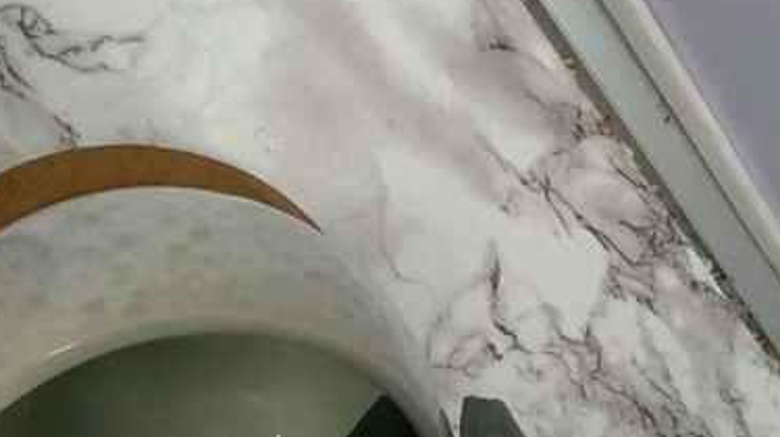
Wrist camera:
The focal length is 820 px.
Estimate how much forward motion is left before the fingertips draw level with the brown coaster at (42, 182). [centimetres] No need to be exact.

Around 5 centimetres forward.

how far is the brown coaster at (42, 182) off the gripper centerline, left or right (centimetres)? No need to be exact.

Roughly 8 centimetres left for the brown coaster at (42, 182).

